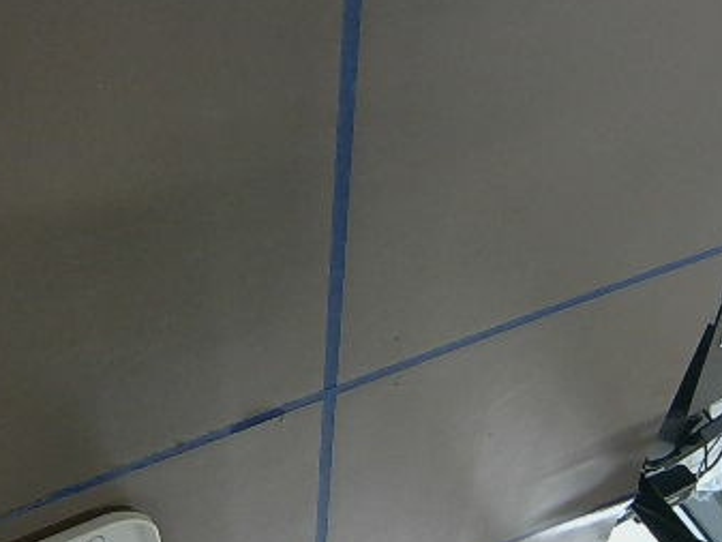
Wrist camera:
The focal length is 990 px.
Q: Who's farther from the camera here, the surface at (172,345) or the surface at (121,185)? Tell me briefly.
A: Farther: the surface at (172,345)
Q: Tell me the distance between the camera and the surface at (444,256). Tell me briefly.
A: I'd estimate 66.6 centimeters.
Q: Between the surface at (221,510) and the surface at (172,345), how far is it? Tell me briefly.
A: roughly 21.2 centimeters
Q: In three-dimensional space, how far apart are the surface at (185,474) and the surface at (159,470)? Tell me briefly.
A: Around 2.4 centimeters, point to point.
